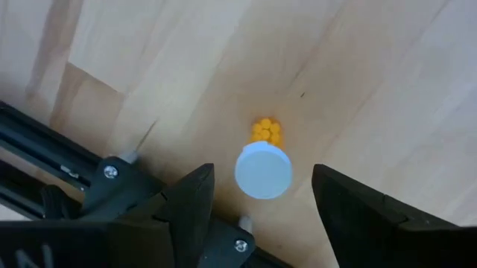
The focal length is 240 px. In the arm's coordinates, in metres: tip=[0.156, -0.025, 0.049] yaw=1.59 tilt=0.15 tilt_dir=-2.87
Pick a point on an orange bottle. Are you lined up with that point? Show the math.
Orange bottle: at (263, 167)
Spot straight below the gripper: (262, 175)
Error right in the image ≈ 0.001 m
Error up in the image ≈ 0.004 m
Image right, in the arm's axes = (cos(yaw), sin(yaw)) = (cos(1.59), sin(1.59)) = (-0.019, 1.000)
Image up, in the arm's axes = (-sin(yaw), cos(yaw)) = (-1.000, -0.019)
Move = error right * image right + error up * image up = 0.001 * (-0.019, 1.000) + 0.004 * (-1.000, -0.019) = (-0.004, 0.001) m
Target = tip + move = (0.156, -0.025) + (-0.004, 0.001) = (0.152, -0.024) m
Length of the move = sqrt((-0.004)^2 + 0.001^2) = 0.004 m
Lined up (within 0.02 m)? 0.004 < 0.02, so yes
